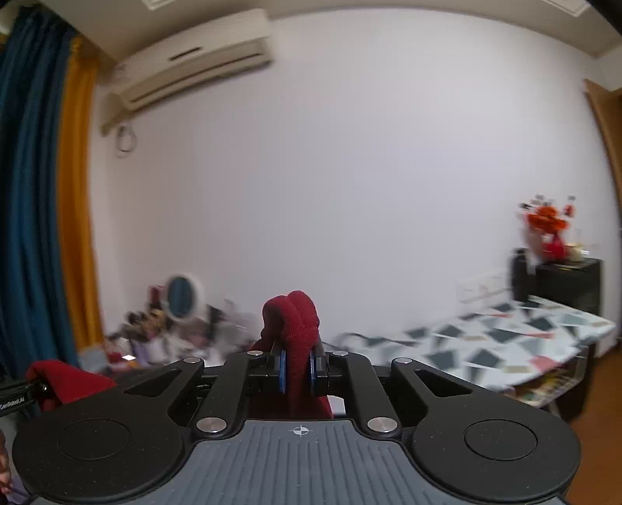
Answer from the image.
Q1. How far does point (144, 49) lie from the point of view of this shot? Answer in meters. Round it.
A1. 1.02m.

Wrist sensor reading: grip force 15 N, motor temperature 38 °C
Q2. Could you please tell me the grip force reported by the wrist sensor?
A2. 15 N

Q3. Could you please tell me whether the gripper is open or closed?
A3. The gripper looks almost closed, with its jaws brought together around some red material.

Q4. Figure out whether the spot at (505, 338) or point (113, 175) is nearer the camera.
A4. The spot at (505, 338).

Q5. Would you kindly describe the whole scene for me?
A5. This is an indoor room with a large plain wall, a wall-mounted air conditioner at the upper left and long curtains beside it. A cluttered surface with a round mirror is on the left, while a surface with a geometric pattern and a small dark cabinet topped with flowers are on the right. The black and grey gripper fills the bottom of the view, with red fabric-like material at its jaws.

Q6. How distant is the spot at (505, 338) from point (140, 244)? Answer in meters. Round it.
A6. 1.62m.

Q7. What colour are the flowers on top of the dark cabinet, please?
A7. Orange-red

